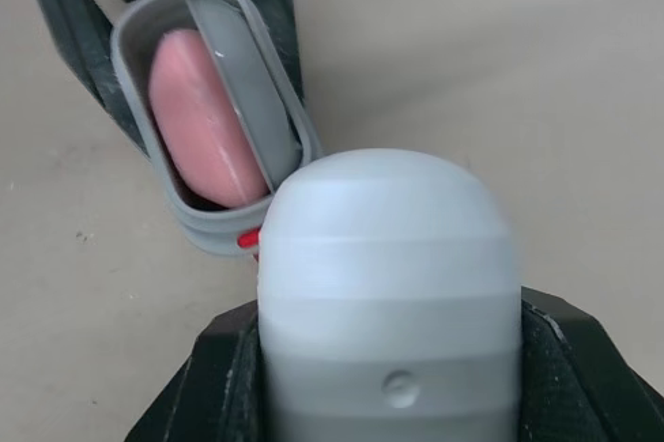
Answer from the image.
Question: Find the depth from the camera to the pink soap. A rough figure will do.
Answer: approx. 13 cm

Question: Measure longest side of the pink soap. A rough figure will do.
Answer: approx. 5 cm

